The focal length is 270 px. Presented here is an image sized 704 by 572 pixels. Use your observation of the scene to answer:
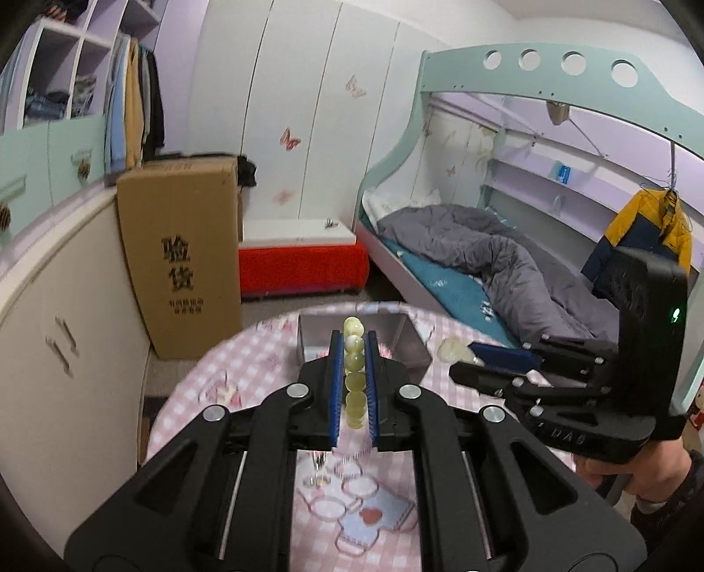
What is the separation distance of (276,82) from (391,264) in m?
1.20

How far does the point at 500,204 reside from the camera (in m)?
2.02

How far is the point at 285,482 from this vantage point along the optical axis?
0.05 meters

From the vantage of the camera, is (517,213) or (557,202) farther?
(517,213)

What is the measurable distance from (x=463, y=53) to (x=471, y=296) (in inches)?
51.79

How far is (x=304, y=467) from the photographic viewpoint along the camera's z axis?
0.21 m

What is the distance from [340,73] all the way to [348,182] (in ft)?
2.34

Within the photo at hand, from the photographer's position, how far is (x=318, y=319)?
32.9cm

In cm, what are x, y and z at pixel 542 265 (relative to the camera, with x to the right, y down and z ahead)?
(100.7, -3.8, 120.4)

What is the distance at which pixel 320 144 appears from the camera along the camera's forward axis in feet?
4.87

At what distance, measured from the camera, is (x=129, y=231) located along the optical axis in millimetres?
688

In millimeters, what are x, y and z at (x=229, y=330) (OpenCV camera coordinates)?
(-534, 250, 1068)

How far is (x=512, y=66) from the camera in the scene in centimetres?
80.4

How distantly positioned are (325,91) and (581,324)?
1760 millimetres

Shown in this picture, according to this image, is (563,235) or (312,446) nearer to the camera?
(312,446)

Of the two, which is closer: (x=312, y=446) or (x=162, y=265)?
(x=312, y=446)

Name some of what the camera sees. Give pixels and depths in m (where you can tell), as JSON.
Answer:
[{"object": "pink checked cloth", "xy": [198, 387], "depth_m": 0.263}, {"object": "open silver jewelry box", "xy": [408, 347], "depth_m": 0.340}, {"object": "pale yellow-green bead bracelet", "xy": [354, 378]}, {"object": "red-and-white chest", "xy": [304, 260], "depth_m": 1.434}, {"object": "pendant", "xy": [450, 349], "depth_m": 0.185}, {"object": "bed", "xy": [484, 263], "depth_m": 1.222}]

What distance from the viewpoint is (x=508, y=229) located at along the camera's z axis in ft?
4.95
